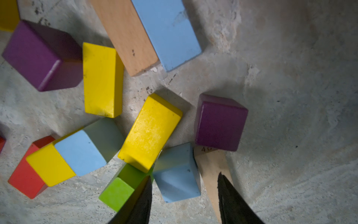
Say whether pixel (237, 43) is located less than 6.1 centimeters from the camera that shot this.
no
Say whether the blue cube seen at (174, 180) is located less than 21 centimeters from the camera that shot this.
yes
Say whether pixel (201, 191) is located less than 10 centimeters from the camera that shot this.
no
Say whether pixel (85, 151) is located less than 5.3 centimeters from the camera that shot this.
no
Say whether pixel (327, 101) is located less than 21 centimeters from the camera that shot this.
yes
